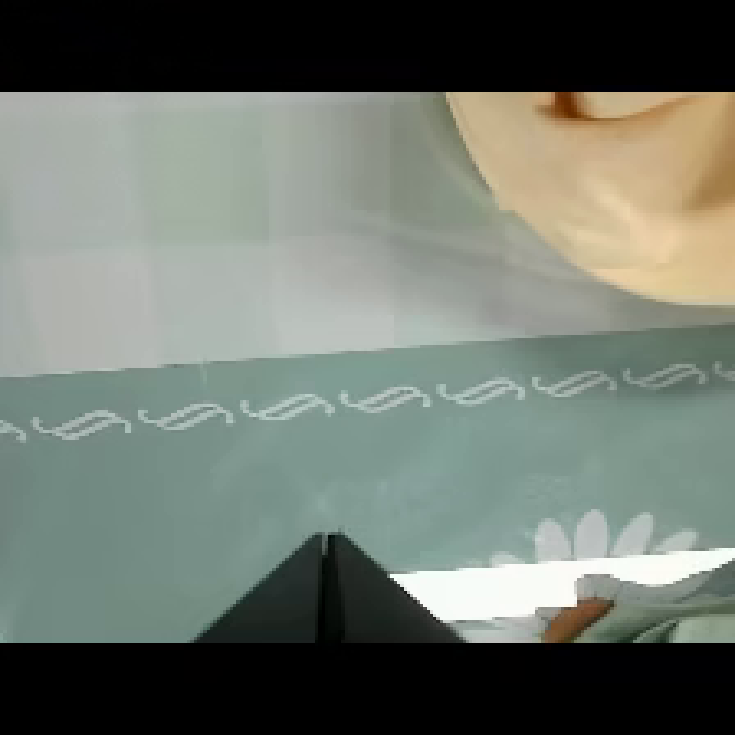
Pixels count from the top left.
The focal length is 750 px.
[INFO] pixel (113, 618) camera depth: 30.6 centimetres
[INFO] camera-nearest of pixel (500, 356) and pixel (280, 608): pixel (280, 608)
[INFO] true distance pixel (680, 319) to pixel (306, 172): 15.8 centimetres
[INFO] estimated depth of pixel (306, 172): 25.4 centimetres
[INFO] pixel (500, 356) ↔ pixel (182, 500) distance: 13.5 centimetres
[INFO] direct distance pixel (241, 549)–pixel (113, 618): 6.0 centimetres
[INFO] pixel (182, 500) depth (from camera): 29.2 centimetres
